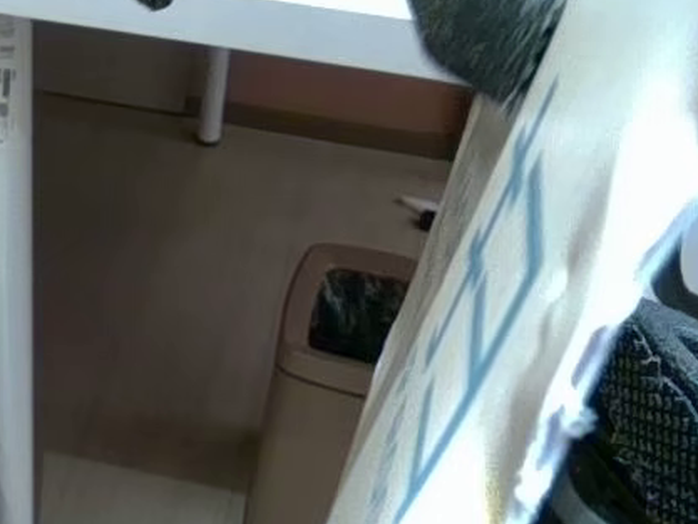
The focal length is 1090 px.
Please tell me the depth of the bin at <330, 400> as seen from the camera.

It's roughly 1.038 meters from the lens.

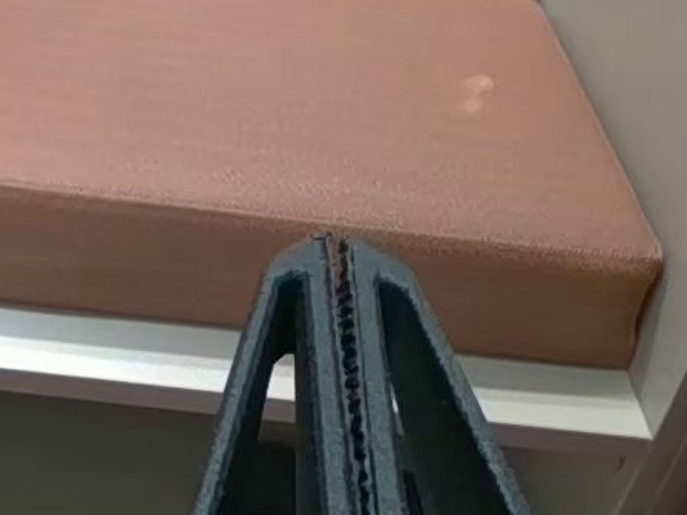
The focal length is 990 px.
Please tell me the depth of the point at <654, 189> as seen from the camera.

It's roughly 0.612 meters from the lens.

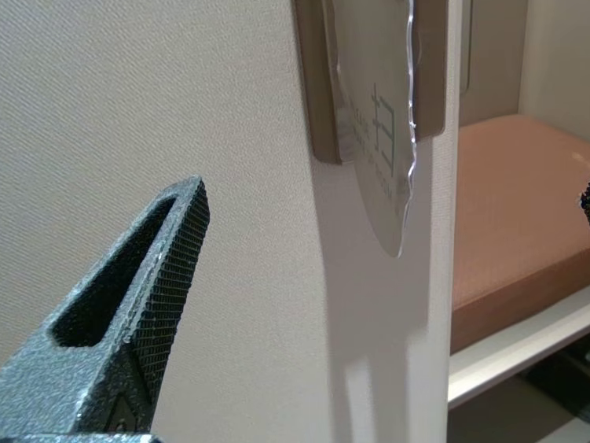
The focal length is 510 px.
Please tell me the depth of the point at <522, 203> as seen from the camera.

It's roughly 0.770 meters from the lens.

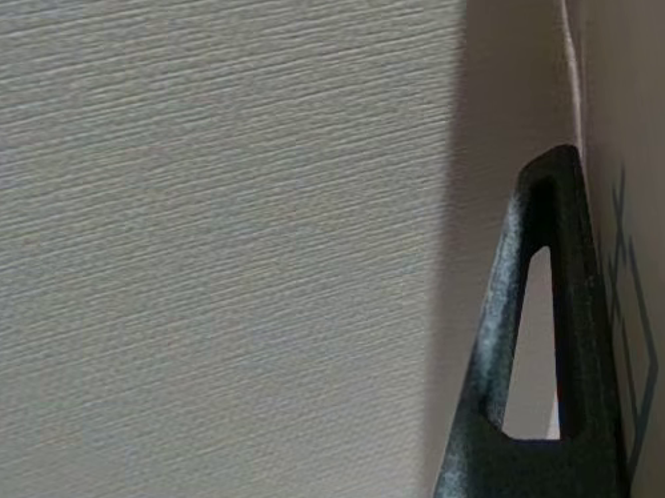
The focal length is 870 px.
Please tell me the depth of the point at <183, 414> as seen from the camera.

It's roughly 0.161 meters from the lens.

